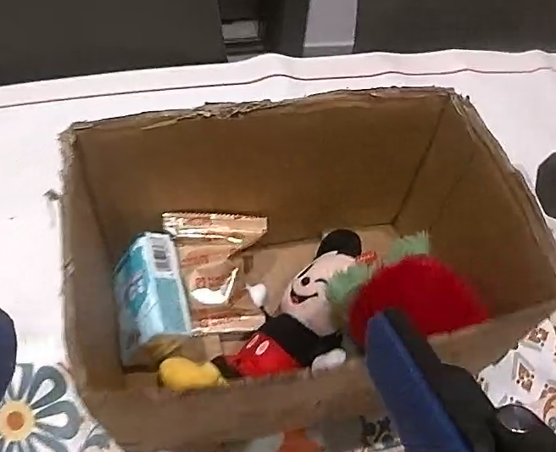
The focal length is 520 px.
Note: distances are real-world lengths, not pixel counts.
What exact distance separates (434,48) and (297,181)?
0.371m

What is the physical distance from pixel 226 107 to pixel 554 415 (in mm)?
331

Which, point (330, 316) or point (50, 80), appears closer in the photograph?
point (330, 316)

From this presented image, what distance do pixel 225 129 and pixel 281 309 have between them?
0.123 m

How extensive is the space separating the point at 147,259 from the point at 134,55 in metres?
0.285

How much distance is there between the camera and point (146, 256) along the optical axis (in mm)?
309

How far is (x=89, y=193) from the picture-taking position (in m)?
0.286

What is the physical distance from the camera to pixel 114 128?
0.844ft

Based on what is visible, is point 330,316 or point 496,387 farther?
point 496,387

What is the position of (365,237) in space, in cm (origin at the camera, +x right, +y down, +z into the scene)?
(6.9, 0.9, 40.4)

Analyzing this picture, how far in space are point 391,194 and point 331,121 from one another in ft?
0.342

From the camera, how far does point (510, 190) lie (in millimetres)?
268

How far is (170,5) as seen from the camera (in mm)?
481

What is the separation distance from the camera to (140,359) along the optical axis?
310 millimetres

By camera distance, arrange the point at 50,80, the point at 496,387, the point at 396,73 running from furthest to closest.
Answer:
1. the point at 396,73
2. the point at 50,80
3. the point at 496,387

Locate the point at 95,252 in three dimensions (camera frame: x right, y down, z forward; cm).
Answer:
(-10.4, 1.6, 28.6)

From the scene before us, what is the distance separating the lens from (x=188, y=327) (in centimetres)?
29.9

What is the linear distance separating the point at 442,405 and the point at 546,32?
2.363ft

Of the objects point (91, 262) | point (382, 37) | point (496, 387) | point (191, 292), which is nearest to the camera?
point (91, 262)

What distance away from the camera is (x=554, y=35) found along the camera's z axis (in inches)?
25.42

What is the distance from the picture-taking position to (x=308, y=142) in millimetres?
305

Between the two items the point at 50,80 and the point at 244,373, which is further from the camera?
the point at 50,80

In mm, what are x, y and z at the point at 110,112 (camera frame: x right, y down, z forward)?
(-156, -106, 464)
